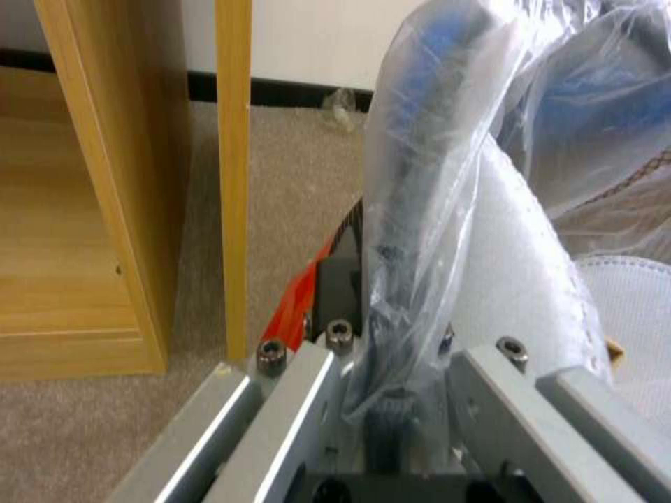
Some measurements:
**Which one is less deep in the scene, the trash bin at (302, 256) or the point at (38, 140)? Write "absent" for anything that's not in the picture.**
absent

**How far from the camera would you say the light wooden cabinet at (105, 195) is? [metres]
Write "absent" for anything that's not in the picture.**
The distance from the camera to the light wooden cabinet at (105, 195) is 0.276 metres.

